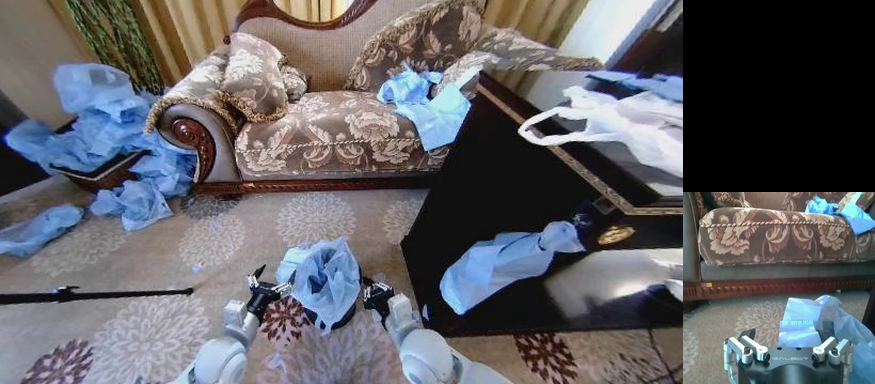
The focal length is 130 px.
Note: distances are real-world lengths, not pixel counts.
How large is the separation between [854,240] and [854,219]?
4.57 inches

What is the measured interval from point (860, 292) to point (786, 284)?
0.791 metres

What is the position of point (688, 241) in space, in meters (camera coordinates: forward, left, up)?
(0.663, 0.461, 0.177)

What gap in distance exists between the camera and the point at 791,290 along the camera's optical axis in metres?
0.911

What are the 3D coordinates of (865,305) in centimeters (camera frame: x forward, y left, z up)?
(105.4, -70.5, -10.7)

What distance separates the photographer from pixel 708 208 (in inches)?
29.27

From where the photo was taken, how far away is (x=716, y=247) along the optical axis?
2.111 ft

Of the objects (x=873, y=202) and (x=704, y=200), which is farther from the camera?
(x=873, y=202)

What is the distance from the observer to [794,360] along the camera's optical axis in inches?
5.12

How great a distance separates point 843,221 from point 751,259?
24.49 inches

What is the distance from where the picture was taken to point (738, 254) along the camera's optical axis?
0.678 metres

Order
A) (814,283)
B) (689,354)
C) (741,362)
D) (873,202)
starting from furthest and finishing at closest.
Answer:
(873,202), (814,283), (689,354), (741,362)

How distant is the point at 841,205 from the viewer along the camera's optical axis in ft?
4.050

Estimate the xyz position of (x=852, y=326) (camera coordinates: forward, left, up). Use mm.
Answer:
(345, -196, -77)

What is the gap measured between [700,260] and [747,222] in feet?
1.027

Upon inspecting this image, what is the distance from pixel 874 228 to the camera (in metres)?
0.895

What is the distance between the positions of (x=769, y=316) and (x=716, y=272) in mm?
374

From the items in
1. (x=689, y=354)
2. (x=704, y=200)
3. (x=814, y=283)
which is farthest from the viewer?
(x=814, y=283)

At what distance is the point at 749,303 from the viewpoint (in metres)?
0.928

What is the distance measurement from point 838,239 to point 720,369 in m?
0.843

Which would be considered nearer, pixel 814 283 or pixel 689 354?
pixel 689 354

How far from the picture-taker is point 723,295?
793 mm
